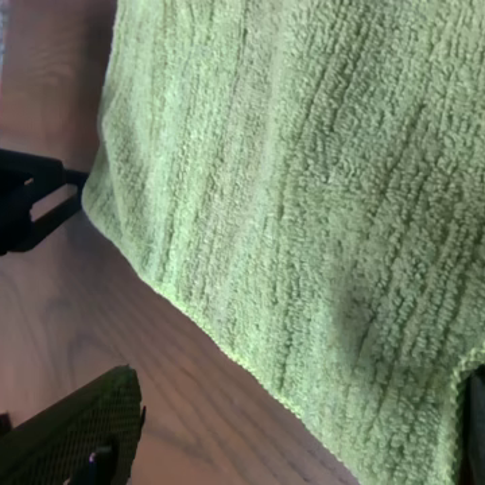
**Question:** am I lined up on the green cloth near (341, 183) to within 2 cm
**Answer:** no

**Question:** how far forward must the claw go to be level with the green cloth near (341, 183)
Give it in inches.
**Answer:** The green cloth near (341, 183): 1.6 in.

